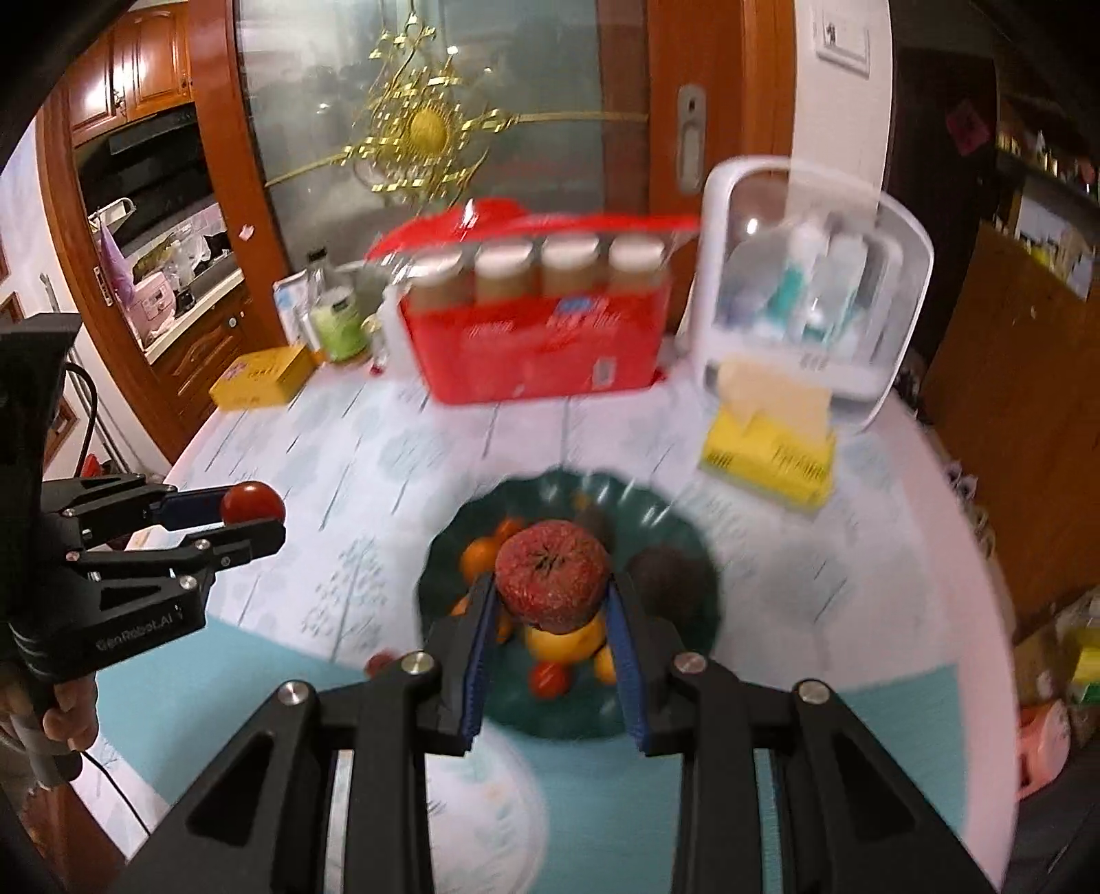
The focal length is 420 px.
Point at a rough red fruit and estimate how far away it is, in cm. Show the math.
Position in the image: (551, 569)
Edge pixels: (497, 556), (604, 591)
Size in pixels = sqrt((604 - 497)**2 + (591 - 556)**2) = 113 px
Real size ~ 2.9 cm
Depth = focal length * real size / size in pixels = 420 * 2.9 / 113 = 10.8 cm
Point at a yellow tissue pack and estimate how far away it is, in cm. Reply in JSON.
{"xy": [777, 442], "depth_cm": 34.9}
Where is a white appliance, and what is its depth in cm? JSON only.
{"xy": [815, 268], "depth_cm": 36.2}
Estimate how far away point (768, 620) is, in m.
0.300
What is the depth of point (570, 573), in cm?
10.2
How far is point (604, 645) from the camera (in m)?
0.281
